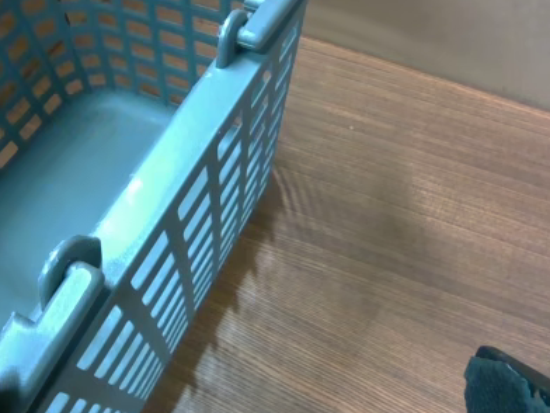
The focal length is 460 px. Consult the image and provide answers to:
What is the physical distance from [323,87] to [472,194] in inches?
7.68

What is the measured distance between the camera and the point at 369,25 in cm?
52.5

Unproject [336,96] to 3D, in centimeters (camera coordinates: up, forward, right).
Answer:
(12.3, 51.7, 6.7)

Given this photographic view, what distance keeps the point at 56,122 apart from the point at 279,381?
0.337 metres

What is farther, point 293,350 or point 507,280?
point 507,280

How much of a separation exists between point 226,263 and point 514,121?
0.339m

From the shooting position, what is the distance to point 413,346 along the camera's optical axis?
382 mm

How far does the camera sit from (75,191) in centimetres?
42.2

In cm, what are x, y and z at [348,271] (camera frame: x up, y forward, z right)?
(-5.8, 41.4, 6.5)

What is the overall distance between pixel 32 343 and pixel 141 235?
0.150 ft

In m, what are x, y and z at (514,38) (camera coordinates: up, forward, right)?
(0.164, 0.467, 0.233)

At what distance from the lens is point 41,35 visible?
0.399 m

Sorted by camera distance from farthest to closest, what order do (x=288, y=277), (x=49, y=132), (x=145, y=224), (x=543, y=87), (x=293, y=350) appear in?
(x=543, y=87)
(x=49, y=132)
(x=288, y=277)
(x=293, y=350)
(x=145, y=224)

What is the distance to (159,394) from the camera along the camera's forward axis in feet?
1.164

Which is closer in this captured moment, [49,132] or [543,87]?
[49,132]

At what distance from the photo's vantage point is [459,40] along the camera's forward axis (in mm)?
493

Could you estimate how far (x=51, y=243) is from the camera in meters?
0.395

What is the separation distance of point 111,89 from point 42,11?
103 millimetres

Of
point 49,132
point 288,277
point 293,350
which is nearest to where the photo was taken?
point 293,350

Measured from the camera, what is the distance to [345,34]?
1.791ft

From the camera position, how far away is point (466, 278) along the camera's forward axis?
16.25 inches

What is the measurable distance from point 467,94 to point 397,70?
0.263ft

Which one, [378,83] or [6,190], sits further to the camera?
[378,83]
